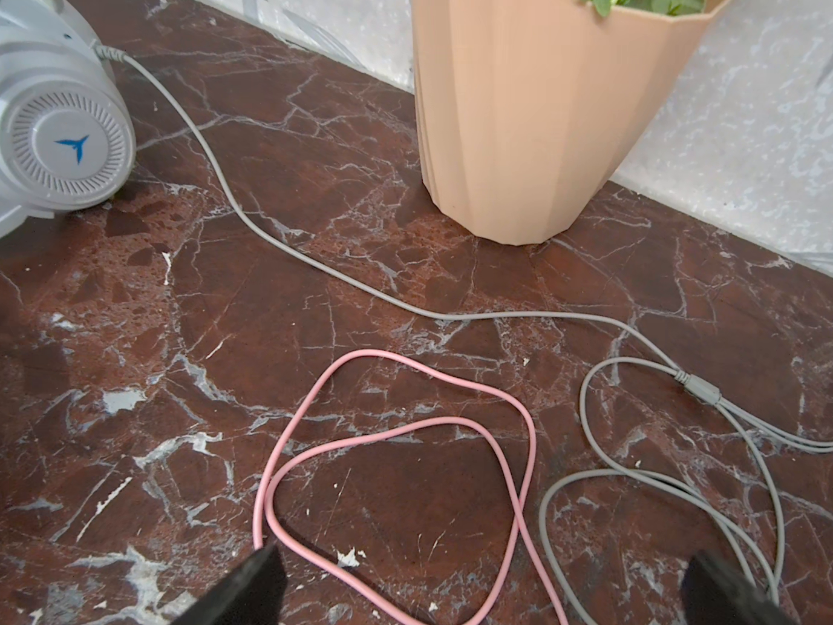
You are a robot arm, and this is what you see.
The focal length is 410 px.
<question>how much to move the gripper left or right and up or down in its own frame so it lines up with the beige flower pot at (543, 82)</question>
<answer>The gripper should go 3.9 cm right and 10.2 cm up.</answer>
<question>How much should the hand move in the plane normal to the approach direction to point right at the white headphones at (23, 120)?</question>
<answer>The sideways and vertical offset from the gripper's axis to the white headphones at (23, 120) is 24.9 cm left and 8.5 cm up.</answer>
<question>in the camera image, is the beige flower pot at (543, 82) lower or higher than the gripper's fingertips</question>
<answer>The beige flower pot at (543, 82) is higher in the camera image.</answer>
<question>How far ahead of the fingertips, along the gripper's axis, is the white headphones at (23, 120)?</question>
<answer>I'd say 19.3 cm.</answer>
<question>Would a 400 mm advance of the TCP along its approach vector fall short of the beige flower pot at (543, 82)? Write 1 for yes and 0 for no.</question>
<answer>0</answer>
